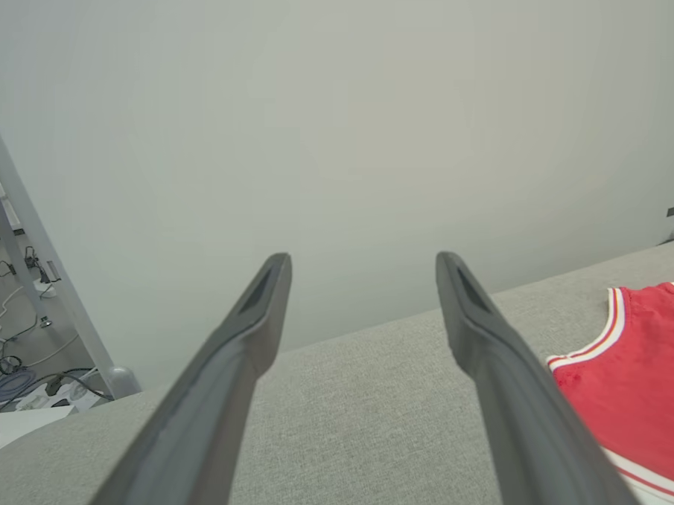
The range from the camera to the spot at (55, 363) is 1150 mm.
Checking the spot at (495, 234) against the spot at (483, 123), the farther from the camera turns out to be the spot at (495, 234).
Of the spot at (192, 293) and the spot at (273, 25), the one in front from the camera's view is the spot at (273, 25).
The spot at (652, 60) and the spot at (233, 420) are 859 mm apart.
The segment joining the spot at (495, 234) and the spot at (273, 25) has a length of 509 mm.
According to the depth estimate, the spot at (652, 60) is 591 mm from the camera.
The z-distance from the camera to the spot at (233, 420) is 70 mm.
